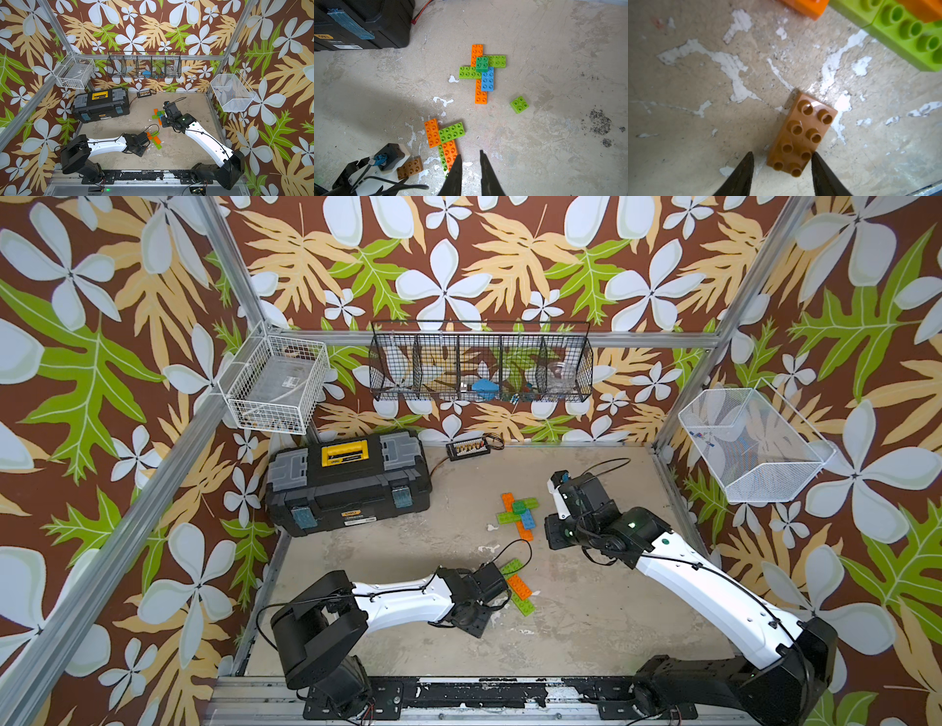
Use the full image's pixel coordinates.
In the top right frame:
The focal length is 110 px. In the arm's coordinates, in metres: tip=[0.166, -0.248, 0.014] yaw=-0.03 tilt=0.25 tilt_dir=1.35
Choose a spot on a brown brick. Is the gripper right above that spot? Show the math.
Brown brick: at (801, 133)
Going straight down, the gripper lands at: (783, 158)
Offset right in the image ≈ 0.013 m
Offset up in the image ≈ 0.026 m
Image right, in the arm's axes = (cos(yaw), sin(yaw)) = (cos(-0.03), sin(-0.03)) = (1.000, -0.030)
Image up, in the arm's axes = (-sin(yaw), cos(yaw)) = (0.030, 1.000)
Move = offset right · image right + offset up · image up = 0.013 · (1.000, -0.030) + 0.026 · (0.030, 1.000) = (0.014, 0.026) m
New position = tip + move = (0.166, -0.248) + (0.014, 0.026) = (0.180, -0.222) m
Distance to move = √(0.014² + 0.026²) = 0.030 m
Lined up (within 0.02 m)? 0.030 ≥ 0.02, so no
